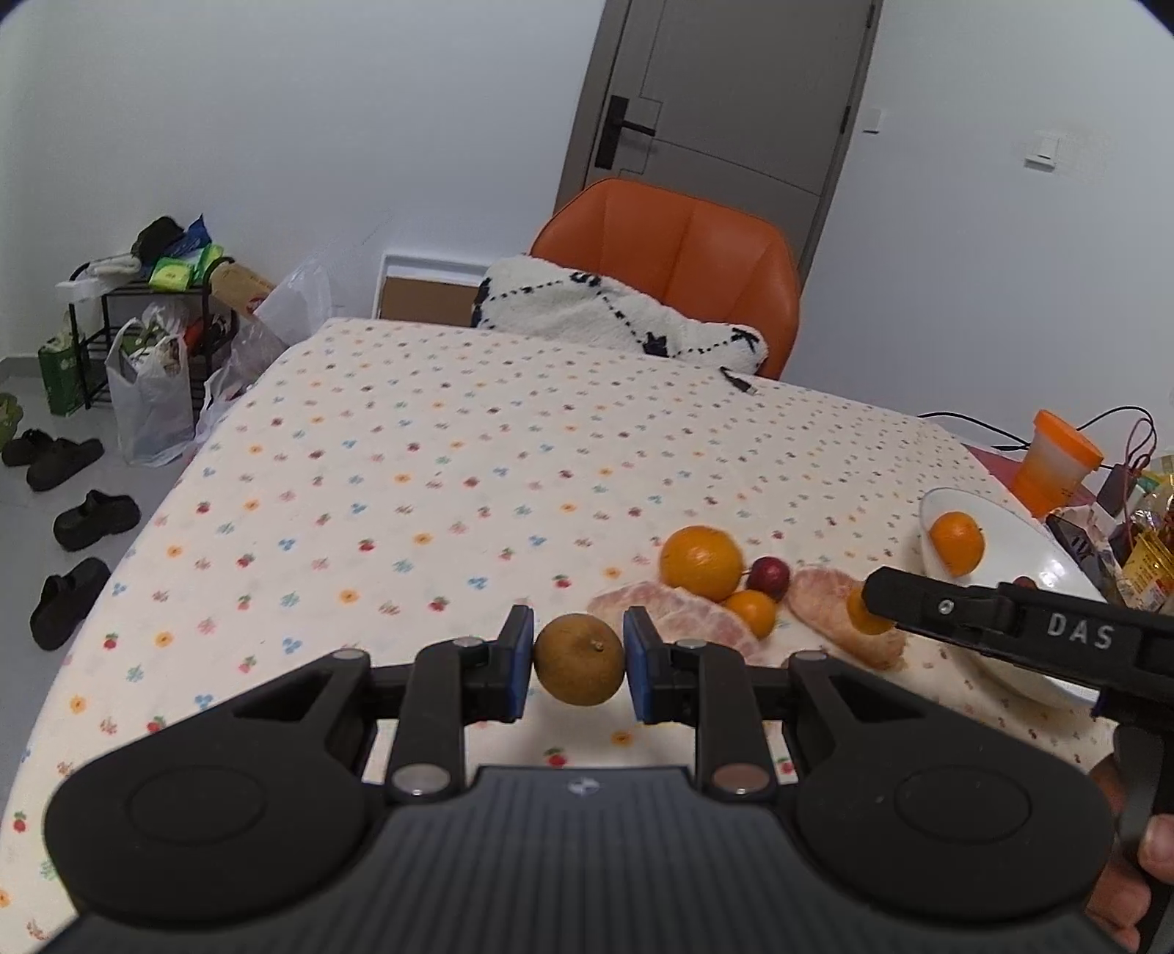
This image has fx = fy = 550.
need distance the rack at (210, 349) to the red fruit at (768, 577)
1.730 m
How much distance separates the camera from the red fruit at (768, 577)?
0.248 m
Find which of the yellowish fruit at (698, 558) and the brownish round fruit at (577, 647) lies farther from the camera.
The yellowish fruit
